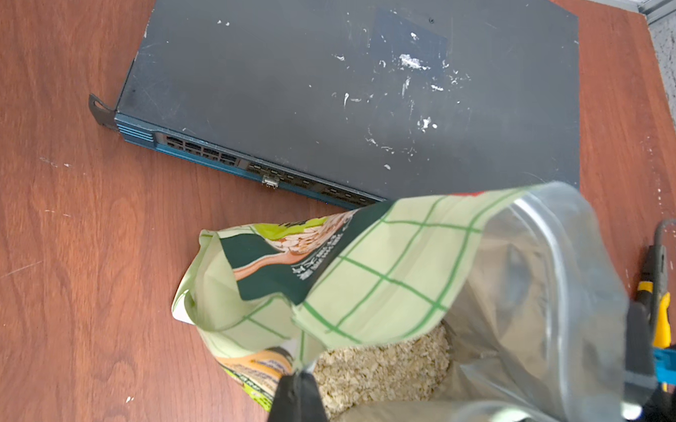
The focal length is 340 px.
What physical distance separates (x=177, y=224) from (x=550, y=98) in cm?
39.8

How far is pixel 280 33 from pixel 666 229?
1.847 ft

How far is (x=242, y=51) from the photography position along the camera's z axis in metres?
0.259

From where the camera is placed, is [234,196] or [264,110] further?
[234,196]

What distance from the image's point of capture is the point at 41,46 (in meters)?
0.237

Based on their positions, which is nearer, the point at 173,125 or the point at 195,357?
the point at 173,125

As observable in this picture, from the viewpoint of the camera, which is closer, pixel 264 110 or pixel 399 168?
pixel 264 110

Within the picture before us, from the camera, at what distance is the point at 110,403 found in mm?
229

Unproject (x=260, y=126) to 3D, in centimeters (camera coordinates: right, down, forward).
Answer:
(-6.2, -6.2, 25.7)

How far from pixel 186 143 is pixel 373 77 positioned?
17.1 centimetres

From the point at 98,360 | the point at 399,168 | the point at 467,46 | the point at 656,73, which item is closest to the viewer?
the point at 98,360

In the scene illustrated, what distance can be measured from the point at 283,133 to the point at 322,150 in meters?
0.034

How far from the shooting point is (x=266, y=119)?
0.852ft

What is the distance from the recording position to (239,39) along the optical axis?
0.851 ft

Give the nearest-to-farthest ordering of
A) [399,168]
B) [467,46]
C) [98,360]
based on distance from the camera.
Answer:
1. [98,360]
2. [399,168]
3. [467,46]

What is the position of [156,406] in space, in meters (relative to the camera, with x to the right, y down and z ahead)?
(-0.133, 0.133, 0.240)

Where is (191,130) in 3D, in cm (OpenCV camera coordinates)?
(-10.8, -5.5, 23.5)

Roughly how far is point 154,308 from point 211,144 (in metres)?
0.124

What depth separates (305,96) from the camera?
276 mm

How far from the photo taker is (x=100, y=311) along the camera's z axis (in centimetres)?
23.3

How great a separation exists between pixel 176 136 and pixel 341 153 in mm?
129

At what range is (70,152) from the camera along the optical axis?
23.7 centimetres

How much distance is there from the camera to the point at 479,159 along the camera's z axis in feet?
1.106
